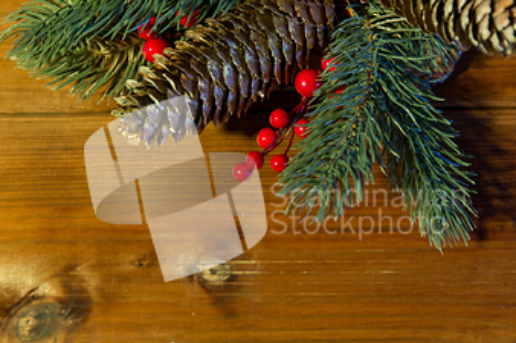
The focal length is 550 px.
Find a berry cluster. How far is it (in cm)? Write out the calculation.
Pixel: (283, 127)
Opposite edges: (243, 180), (328, 60)
Size in pixels = √((328 − 243)² + (180 − 60)²) = 147 px
Physical size ≈ 8.6 cm
Distance from the camera = focal length × physical size ÷ size in pixels = 550 × 8.6 ÷ 147 = 32.2 cm
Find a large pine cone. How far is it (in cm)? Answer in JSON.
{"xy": [238, 54], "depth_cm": 27.0}
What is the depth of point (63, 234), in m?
0.354
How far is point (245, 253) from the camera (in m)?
0.353
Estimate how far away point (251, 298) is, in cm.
35.3
